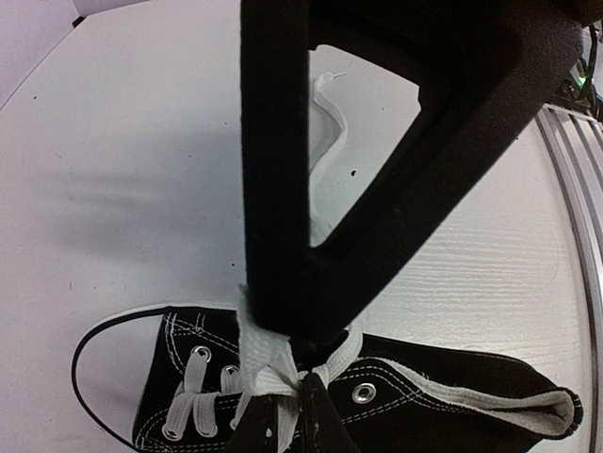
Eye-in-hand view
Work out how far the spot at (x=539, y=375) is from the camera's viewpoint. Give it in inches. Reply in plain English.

About 4.5 inches.

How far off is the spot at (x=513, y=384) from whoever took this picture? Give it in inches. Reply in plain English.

Depth: 4.4 inches.

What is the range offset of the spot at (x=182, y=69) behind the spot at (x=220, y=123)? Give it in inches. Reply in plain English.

Around 1.9 inches deeper.

